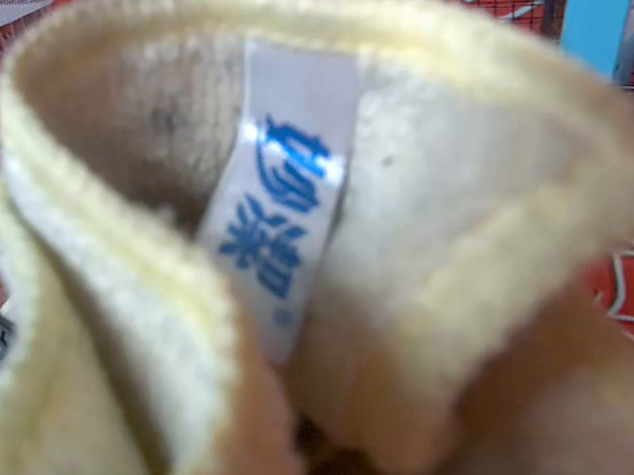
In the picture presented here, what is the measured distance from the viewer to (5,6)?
617 mm

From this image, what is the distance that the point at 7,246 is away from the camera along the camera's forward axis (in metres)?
0.067

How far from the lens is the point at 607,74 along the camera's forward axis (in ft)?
1.231

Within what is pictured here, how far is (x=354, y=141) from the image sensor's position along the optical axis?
7.1cm

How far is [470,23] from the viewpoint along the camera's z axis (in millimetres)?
65
